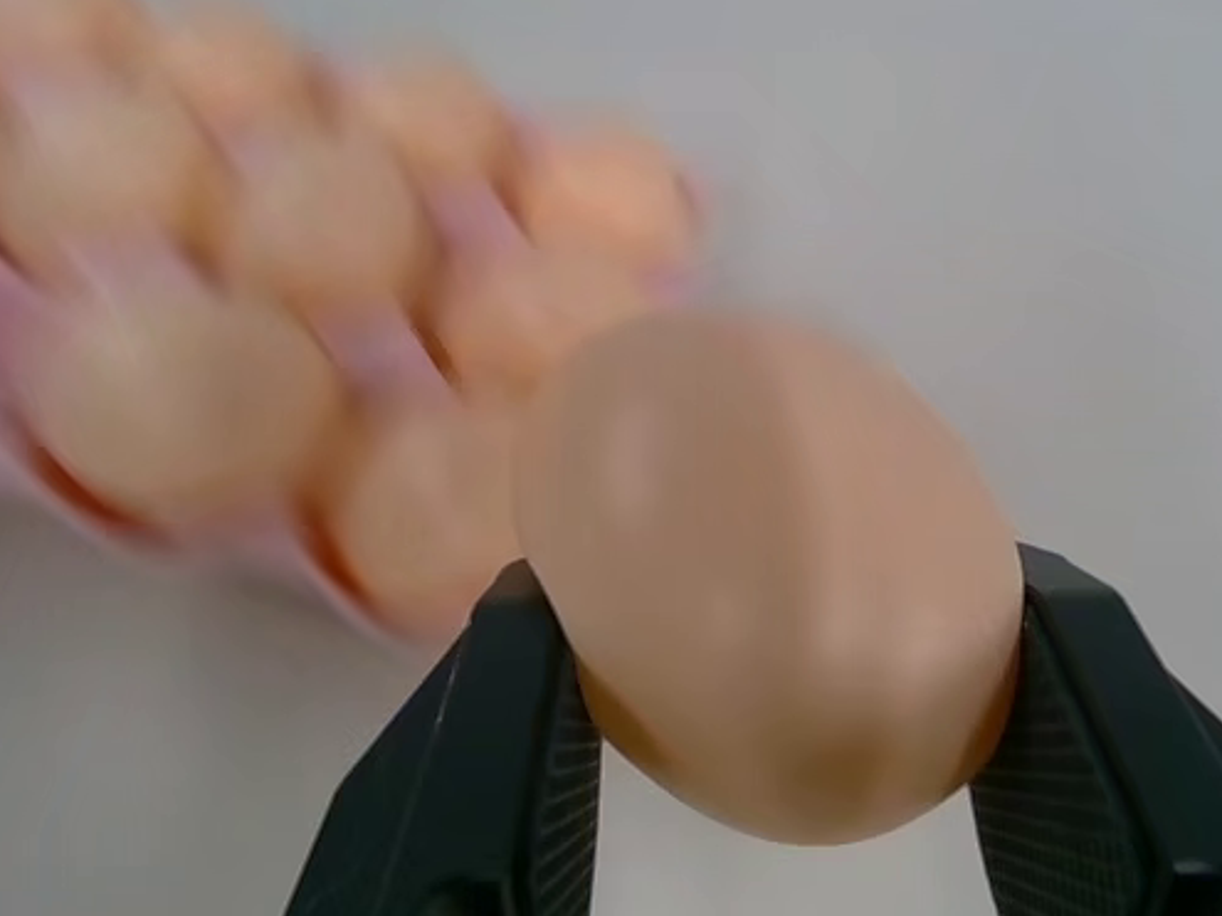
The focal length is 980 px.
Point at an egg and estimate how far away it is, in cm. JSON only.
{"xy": [768, 546], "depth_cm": 7.1}
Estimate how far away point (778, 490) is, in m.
0.074
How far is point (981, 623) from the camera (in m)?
0.072
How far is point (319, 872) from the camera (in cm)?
6.0
